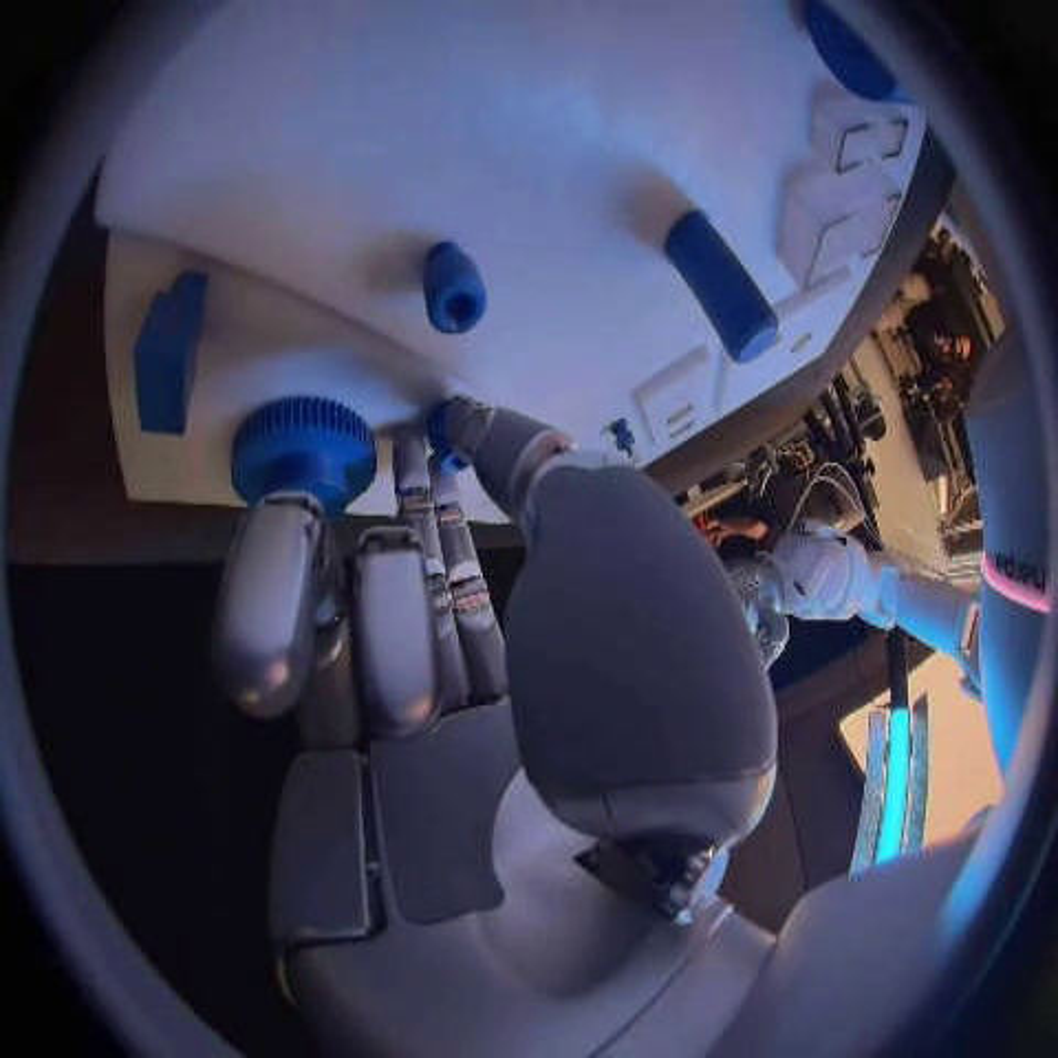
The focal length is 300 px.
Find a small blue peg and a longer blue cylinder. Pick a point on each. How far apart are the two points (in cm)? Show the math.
Small blue peg: at (457, 289), depth: about 5.2 cm
Longer blue cylinder: at (721, 285), depth: about 5.8 cm
Offset across the image: about 6.7 cm
Depth offset = 5.8 - 5.2 = 0.6 cm
Total distance = sqrt(offset across the image^2 + depth offset^2) = sqrt(6.7^2 + 0.6^2) = 6.7 cm
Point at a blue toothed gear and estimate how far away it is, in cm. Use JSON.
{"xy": [305, 448], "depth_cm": 8.3}
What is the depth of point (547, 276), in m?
0.07
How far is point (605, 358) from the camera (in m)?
0.12
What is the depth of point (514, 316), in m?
0.08
